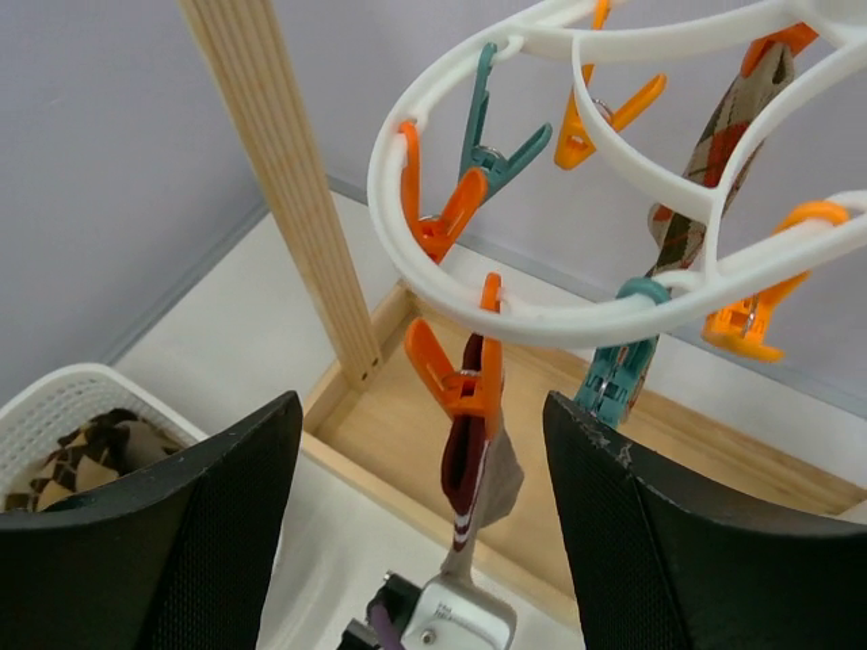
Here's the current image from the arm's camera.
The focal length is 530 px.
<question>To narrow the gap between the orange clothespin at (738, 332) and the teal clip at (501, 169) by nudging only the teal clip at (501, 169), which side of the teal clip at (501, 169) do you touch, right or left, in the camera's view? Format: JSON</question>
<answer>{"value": "left"}</answer>
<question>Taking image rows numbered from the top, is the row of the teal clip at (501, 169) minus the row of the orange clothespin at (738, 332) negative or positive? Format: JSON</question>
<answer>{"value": "negative"}</answer>
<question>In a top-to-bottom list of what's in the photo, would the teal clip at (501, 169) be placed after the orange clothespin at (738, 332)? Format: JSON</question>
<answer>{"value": "no"}</answer>
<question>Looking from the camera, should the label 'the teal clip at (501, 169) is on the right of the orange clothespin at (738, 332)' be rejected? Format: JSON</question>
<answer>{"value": "yes"}</answer>
